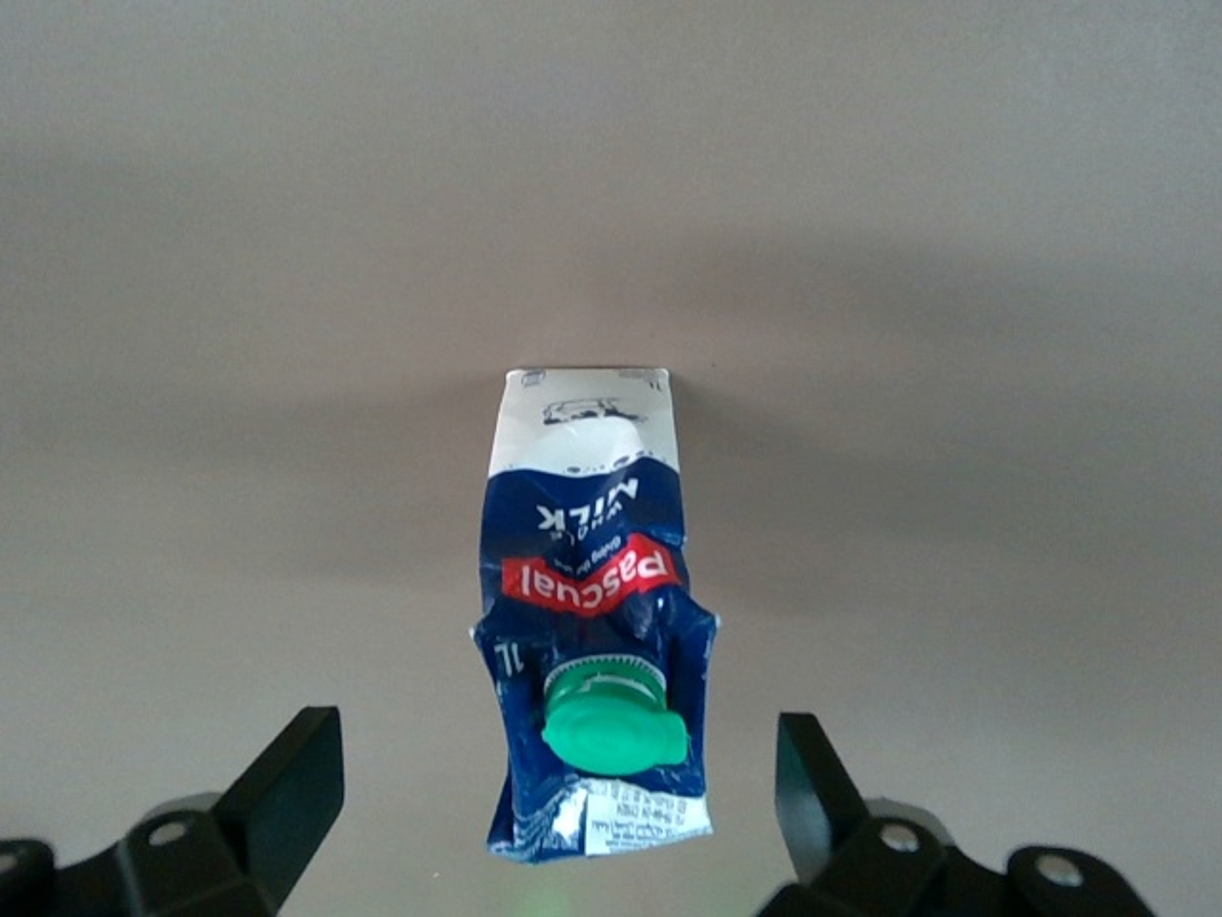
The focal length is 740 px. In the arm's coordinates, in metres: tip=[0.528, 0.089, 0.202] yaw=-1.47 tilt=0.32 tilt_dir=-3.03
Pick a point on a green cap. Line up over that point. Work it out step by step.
Green cap: pixel (613, 726)
Going straight down, the gripper lands at: (569, 687)
Offset right in the picture: about 0.010 m
Offset up in the picture: about -0.009 m
Picture right, in the arm's axes = (cos(yaw), sin(yaw)) = (cos(-1.47), sin(-1.47)) = (0.101, -0.995)
Picture up, in the arm's axes = (-sin(yaw), cos(yaw)) = (0.995, 0.101)
Move = offset right * picture right + offset up * picture up = 0.010 * (0.101, -0.995) + (-0.009) * (0.995, 0.101) = (-0.008, -0.011) m
Goal = tip + move = (0.528, 0.089) + (-0.008, -0.011) = (0.520, 0.078) m
Distance to move = sqrt((-0.008)^2 + (-0.011)^2) = 0.014 m
Already lined up (within 0.02 m)? 0.014 < 0.02, so yes
